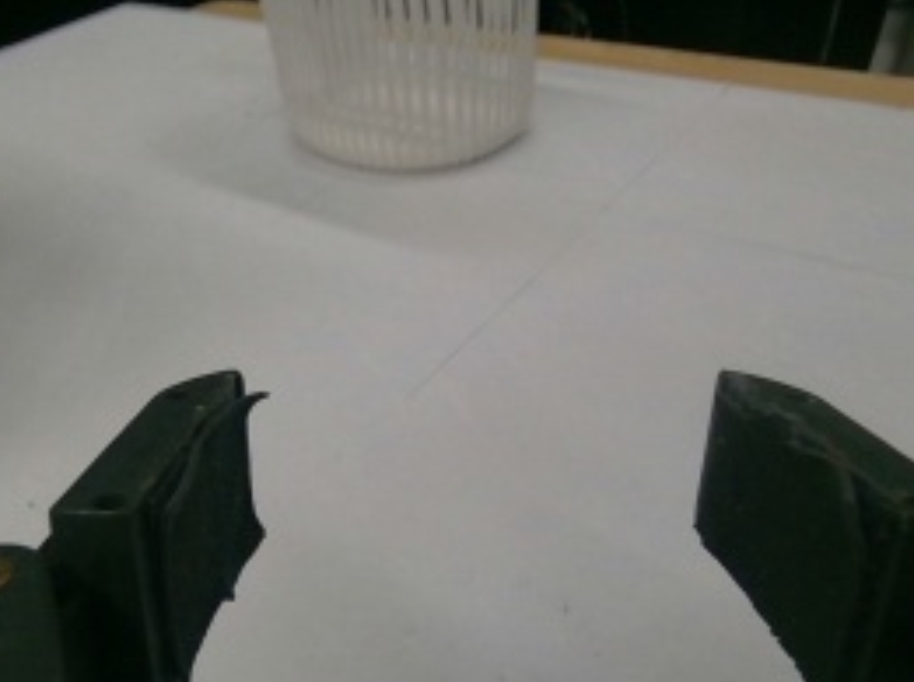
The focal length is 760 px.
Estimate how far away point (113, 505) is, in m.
0.073
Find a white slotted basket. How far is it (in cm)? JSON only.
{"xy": [404, 57], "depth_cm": 30.9}
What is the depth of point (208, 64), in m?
0.491
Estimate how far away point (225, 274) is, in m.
0.299
